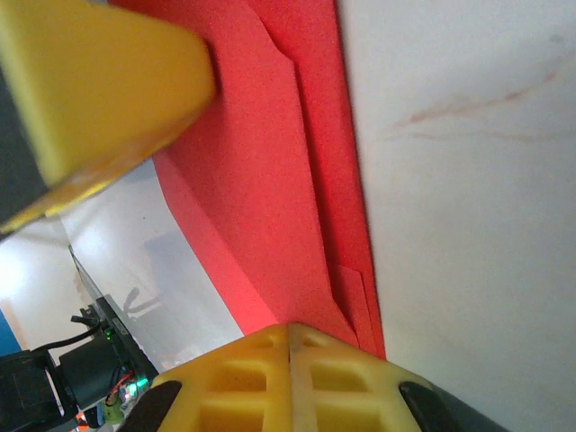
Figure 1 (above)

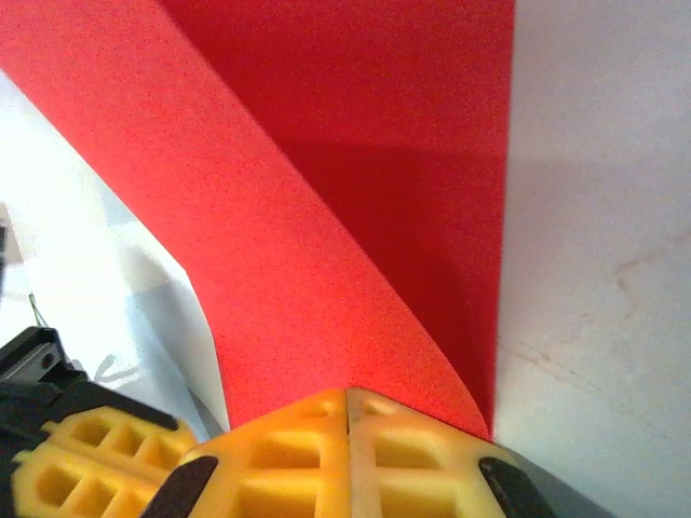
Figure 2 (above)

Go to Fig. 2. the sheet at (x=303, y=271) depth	0.087 m
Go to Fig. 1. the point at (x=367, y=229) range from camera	0.062 m
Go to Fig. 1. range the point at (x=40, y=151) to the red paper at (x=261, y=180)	0.041 m
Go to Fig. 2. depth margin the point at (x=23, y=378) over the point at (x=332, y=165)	0.084 m
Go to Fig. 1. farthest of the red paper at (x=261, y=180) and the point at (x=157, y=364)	the point at (x=157, y=364)
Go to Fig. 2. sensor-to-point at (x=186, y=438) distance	0.148 m
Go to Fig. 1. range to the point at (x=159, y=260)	0.179 m
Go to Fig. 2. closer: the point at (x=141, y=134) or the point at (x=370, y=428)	the point at (x=370, y=428)
